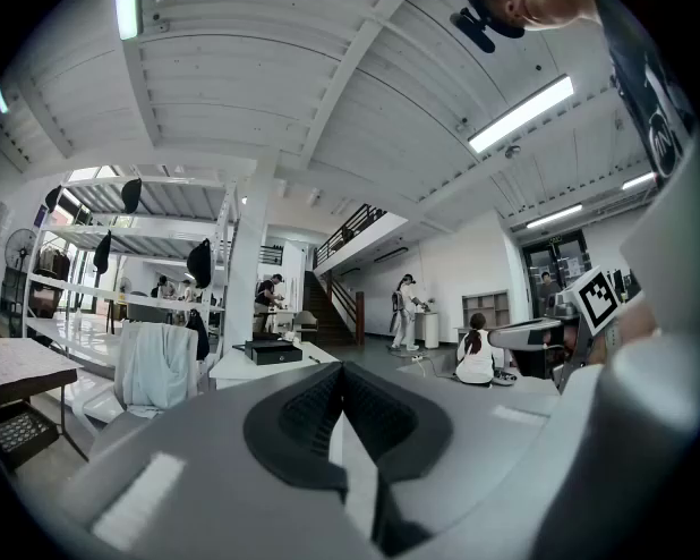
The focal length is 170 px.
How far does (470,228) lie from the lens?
306.3 centimetres

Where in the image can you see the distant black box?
(272, 351)

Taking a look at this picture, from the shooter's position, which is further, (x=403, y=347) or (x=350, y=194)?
(x=403, y=347)

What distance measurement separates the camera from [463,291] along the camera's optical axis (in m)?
3.109

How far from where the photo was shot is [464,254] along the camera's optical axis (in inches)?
124.25

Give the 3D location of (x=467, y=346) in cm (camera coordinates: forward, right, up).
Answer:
(185.3, 148.5, -83.6)

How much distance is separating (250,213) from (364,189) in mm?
1539

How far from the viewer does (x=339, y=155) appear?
1.849 meters

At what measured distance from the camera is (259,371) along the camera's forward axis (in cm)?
61.0

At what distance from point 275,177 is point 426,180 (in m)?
2.121

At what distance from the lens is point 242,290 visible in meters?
1.284

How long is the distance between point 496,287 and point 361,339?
9.866 feet

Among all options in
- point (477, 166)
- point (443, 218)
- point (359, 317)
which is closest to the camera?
point (477, 166)

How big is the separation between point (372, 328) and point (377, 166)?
4422mm

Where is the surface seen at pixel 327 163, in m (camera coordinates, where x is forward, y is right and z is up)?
(1.971, -0.279, 1.525)

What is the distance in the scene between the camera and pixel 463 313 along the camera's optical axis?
3.012 metres

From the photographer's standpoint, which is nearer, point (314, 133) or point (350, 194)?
point (314, 133)

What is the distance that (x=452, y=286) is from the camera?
10.931 ft
